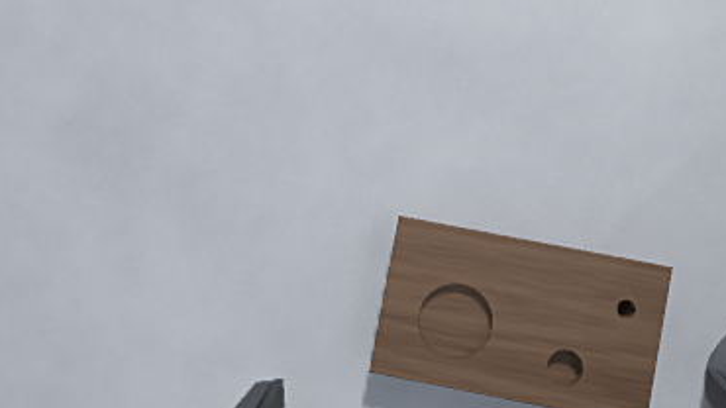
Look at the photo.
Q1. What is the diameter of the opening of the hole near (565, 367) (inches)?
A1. Around 0.5 inches

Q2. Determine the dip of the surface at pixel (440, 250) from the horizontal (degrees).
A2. Around 0°

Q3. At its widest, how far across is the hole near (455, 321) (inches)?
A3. Around 1.1 inches

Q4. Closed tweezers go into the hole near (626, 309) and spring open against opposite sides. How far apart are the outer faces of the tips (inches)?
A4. Around 0.3 inches

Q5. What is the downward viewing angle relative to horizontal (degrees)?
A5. Around 82°

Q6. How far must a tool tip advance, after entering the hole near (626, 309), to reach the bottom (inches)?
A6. Around 0.5 inches

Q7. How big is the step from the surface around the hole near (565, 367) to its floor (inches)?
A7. Around 0.3 inches

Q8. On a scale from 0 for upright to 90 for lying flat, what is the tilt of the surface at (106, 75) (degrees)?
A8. Around 90°

